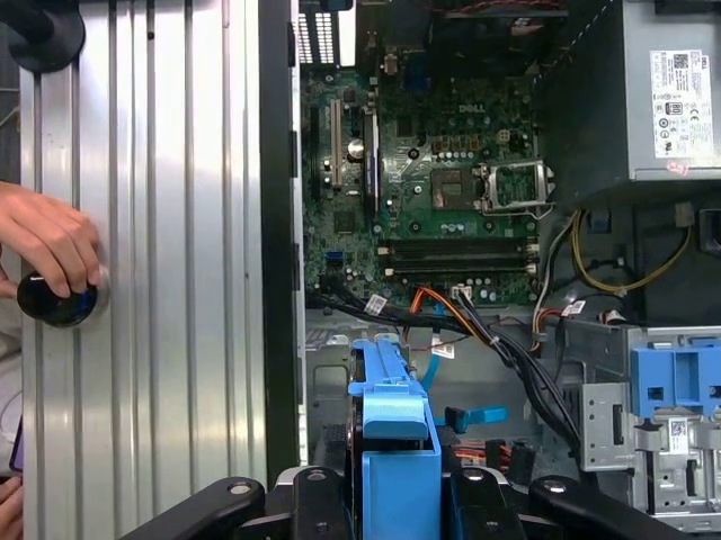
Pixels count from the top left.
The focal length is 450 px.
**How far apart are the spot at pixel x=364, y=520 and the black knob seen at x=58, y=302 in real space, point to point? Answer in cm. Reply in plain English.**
My estimate is 41.1 centimetres.

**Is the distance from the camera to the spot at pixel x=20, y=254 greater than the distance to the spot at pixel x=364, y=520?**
yes

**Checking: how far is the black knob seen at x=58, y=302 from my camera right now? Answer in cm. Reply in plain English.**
Close to 41.1 centimetres.

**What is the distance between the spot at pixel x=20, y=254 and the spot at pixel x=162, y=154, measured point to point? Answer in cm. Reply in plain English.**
The distance is about 16.4 centimetres.

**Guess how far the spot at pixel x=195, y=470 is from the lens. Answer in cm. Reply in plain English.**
Close to 46.2 centimetres.

